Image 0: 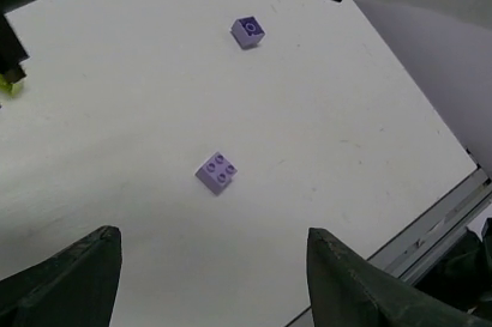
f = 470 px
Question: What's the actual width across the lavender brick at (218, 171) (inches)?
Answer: Around 1.4 in across.

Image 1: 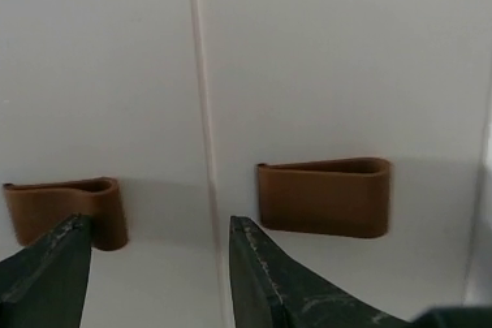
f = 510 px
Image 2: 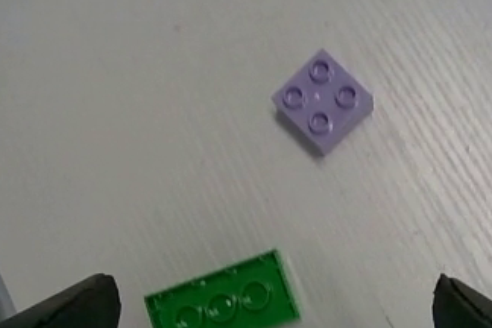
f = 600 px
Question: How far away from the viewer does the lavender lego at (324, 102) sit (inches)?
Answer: It's roughly 10.0 in from the lens.

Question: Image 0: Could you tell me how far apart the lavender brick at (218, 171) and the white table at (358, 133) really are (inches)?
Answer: Roughly 10.1 in.

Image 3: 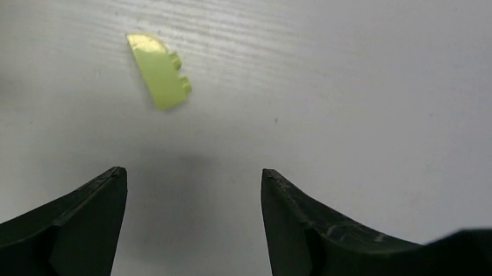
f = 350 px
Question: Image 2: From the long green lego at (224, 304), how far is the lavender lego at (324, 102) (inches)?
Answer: 3.9 in or so.

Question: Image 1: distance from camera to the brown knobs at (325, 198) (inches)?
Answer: Estimated at 5.6 in.

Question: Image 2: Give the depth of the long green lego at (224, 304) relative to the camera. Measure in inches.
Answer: About 10.5 in.

